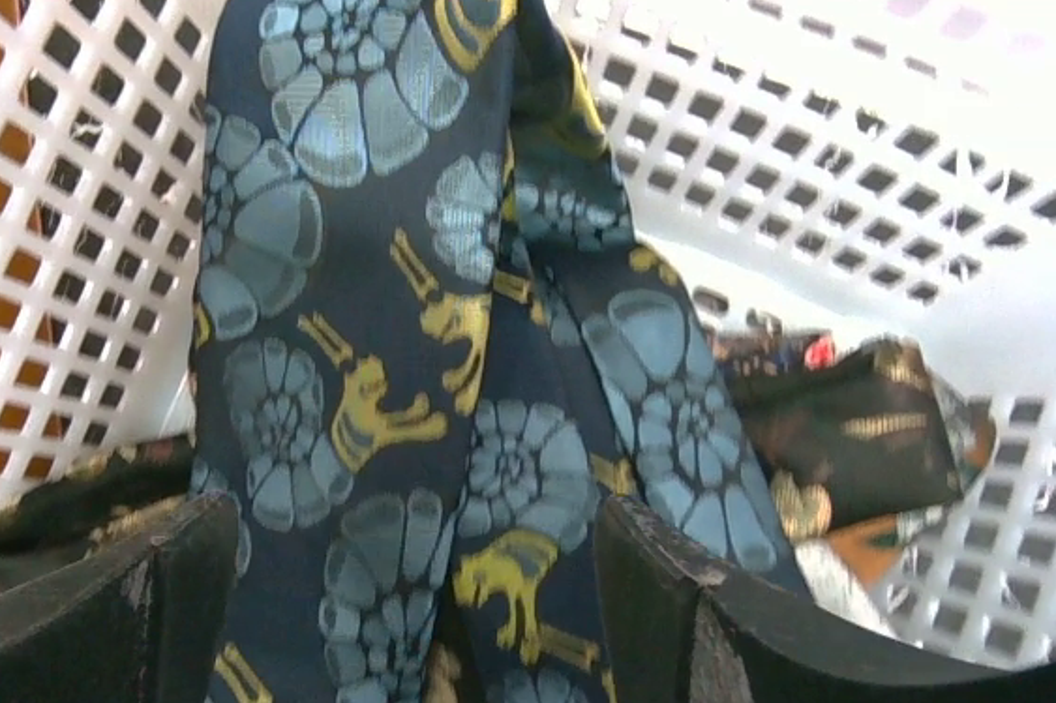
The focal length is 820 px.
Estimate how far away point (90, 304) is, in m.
0.186
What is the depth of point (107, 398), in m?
0.205
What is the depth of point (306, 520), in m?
0.174
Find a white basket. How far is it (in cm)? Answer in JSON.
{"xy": [929, 164], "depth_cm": 17.2}
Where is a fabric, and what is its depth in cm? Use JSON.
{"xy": [454, 364], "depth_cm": 16.5}
